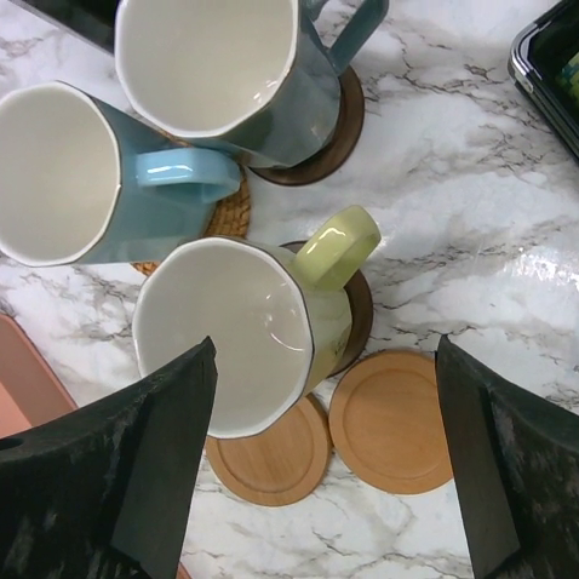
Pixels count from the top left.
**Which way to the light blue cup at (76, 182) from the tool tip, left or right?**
left

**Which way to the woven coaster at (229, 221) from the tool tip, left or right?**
left

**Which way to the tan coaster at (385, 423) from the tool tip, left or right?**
right

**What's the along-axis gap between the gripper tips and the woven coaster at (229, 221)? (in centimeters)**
around 15.9 cm

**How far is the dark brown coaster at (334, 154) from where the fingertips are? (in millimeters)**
around 181 mm

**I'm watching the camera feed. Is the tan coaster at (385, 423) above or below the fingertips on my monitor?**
below

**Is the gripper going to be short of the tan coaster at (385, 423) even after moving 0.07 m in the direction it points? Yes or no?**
no

